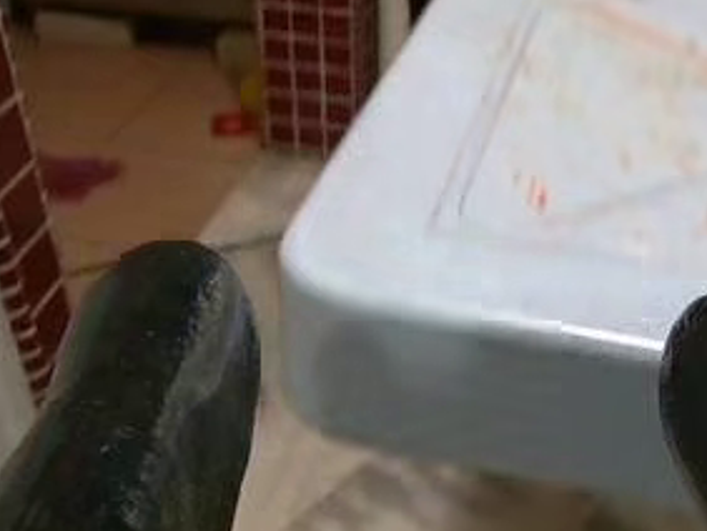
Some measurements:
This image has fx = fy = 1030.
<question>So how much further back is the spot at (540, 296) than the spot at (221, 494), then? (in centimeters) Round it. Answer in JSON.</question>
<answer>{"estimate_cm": 14}</answer>
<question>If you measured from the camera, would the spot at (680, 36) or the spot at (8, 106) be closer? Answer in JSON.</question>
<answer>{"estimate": "spot at (680, 36)"}</answer>
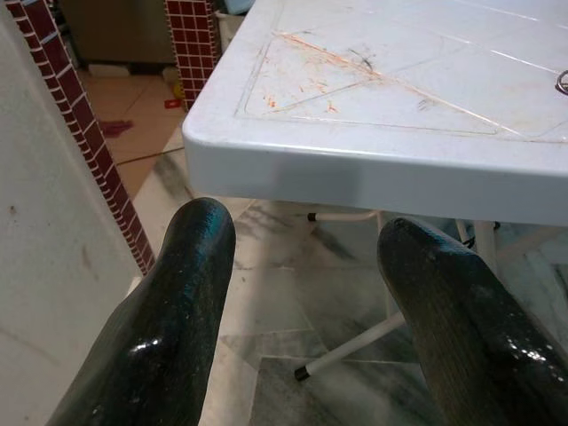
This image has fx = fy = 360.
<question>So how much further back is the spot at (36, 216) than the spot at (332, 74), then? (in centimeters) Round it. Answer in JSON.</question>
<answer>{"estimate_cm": 31}</answer>
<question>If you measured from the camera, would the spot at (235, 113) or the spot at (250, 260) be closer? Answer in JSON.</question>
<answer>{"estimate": "spot at (235, 113)"}</answer>
